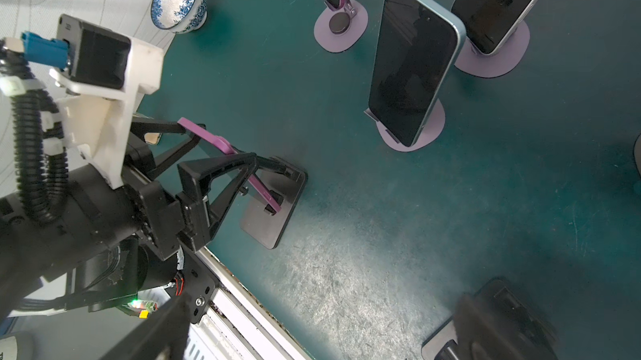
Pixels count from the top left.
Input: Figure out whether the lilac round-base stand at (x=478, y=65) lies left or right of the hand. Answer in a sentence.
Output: Relative to the gripper, the lilac round-base stand at (x=478, y=65) is on the right.
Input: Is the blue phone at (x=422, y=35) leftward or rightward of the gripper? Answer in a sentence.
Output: From the hand's current position, the blue phone at (x=422, y=35) is to the right.
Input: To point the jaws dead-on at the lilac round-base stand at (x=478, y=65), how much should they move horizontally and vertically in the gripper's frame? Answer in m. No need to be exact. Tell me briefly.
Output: Move 0.20 metres right and 0.03 metres up.
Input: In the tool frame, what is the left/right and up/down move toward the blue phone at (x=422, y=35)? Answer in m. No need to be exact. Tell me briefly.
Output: Move 0.08 metres right and 0.07 metres up.
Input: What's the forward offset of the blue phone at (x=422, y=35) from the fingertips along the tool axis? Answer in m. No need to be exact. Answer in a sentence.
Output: Along the gripper's pointing direction, the blue phone at (x=422, y=35) lies ahead of the fingertips by 0.16 metres.
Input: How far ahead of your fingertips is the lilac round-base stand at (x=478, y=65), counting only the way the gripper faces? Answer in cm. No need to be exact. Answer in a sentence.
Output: Counting only the direction the gripper points, the lilac round-base stand at (x=478, y=65) is ahead of the jaw tips by 29 centimetres.
